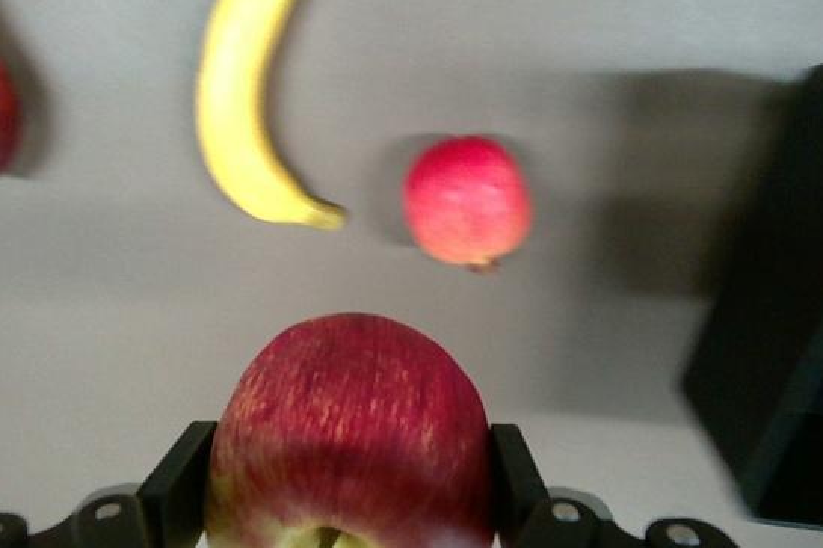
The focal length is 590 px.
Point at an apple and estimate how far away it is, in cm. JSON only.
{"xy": [349, 485], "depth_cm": 11.9}
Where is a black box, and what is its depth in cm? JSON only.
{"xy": [775, 379], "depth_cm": 31.1}
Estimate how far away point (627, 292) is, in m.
0.422
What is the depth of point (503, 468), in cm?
13.4
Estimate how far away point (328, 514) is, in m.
0.120
